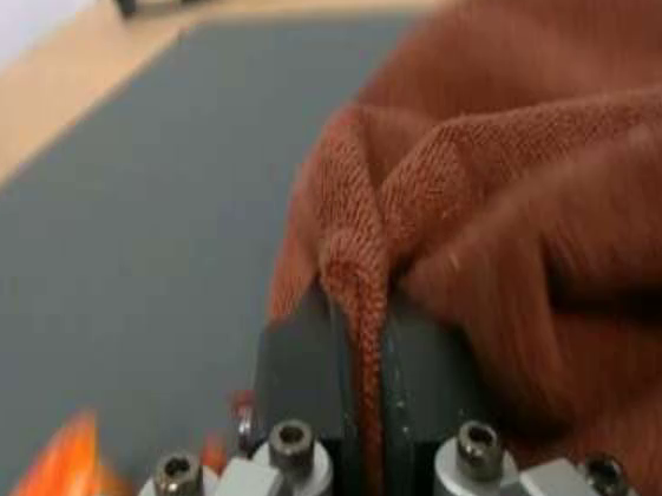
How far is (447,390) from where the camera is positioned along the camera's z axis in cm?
9.9

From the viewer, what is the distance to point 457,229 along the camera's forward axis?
4.96 inches

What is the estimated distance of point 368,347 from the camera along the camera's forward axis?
0.372 ft

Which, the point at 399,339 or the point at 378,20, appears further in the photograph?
the point at 378,20

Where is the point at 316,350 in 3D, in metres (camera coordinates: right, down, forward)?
(-0.002, 0.015, 0.107)

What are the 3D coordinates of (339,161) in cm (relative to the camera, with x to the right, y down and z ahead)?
(0.2, -1.5, 13.4)

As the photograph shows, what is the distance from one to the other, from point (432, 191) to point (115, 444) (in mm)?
110

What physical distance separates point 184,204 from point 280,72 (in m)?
0.094

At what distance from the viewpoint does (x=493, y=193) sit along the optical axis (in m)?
0.127

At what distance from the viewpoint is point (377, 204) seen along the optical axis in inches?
5.12

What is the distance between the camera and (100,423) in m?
0.177

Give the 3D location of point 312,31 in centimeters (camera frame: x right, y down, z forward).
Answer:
(-1.1, -9.5, 34.5)

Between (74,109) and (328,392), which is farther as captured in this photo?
(74,109)

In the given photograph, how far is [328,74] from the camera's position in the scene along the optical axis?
11.62 inches

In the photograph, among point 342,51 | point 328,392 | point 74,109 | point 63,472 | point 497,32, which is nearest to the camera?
point 328,392

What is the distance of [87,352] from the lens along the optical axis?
0.205 meters

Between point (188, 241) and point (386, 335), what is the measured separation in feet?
0.463

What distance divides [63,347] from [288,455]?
0.159 m

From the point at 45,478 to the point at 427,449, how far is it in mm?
95

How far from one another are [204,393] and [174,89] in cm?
22.6

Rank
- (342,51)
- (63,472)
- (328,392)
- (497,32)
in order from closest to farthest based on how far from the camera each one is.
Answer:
(328,392) < (63,472) < (497,32) < (342,51)

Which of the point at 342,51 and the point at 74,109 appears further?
the point at 74,109

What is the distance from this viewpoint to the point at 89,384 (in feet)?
0.630
